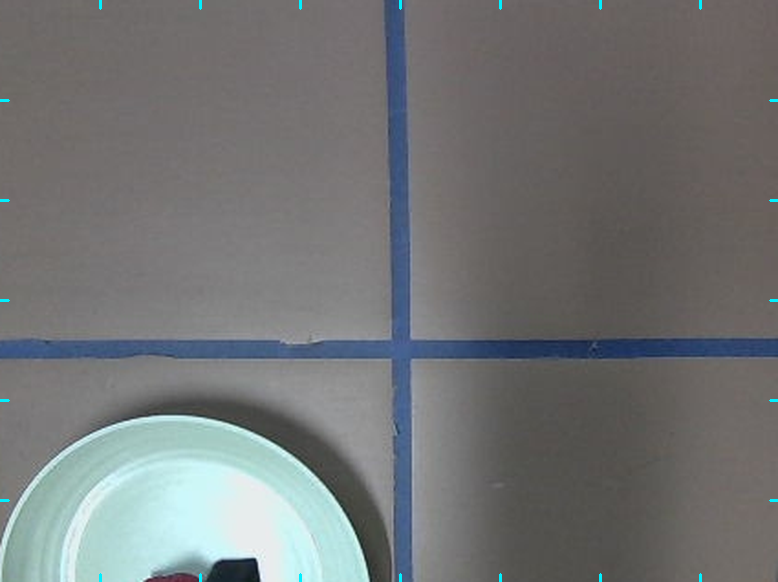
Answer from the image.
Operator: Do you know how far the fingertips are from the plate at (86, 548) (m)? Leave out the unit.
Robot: 0.370
